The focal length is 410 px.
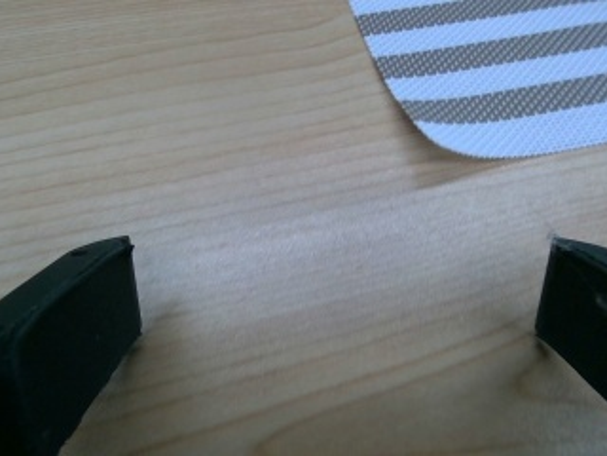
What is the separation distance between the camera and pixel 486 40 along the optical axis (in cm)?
14.3

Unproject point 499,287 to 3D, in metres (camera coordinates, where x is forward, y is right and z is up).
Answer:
(0.105, 0.050, -0.015)

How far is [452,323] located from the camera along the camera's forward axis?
0.10m

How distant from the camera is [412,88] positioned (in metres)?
0.13

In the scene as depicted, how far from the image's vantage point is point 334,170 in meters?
0.12

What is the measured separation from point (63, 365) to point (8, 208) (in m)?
0.07

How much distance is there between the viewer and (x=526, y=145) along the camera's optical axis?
4.89 inches

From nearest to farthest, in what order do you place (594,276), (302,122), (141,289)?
(594,276)
(141,289)
(302,122)

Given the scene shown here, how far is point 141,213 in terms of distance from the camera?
0.11m

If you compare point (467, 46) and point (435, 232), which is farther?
point (467, 46)

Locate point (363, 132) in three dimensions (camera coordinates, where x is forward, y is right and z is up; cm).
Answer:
(12.7, 1.8, 2.9)

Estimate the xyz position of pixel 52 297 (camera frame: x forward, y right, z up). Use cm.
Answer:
(6.1, -3.8, -1.0)

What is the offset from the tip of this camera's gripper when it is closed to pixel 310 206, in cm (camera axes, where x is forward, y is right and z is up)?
(0.2, -0.6, 1.4)

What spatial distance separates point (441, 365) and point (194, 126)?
0.317ft

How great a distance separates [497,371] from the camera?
0.316 feet

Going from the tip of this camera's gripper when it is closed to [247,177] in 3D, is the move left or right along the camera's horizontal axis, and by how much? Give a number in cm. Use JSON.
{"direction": "left", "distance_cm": 2.4}

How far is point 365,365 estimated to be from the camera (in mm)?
97

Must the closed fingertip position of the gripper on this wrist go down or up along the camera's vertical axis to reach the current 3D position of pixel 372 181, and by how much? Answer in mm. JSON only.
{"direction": "up", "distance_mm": 21}

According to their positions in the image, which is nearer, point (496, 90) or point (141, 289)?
point (141, 289)

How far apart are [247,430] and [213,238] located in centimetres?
4.8

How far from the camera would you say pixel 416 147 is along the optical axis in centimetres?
12.4

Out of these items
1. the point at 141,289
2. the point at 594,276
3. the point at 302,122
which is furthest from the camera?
the point at 302,122

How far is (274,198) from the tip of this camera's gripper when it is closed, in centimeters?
2.3

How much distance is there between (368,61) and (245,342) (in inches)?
3.94

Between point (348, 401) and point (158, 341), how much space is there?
47mm

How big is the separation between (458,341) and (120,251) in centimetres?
7.9
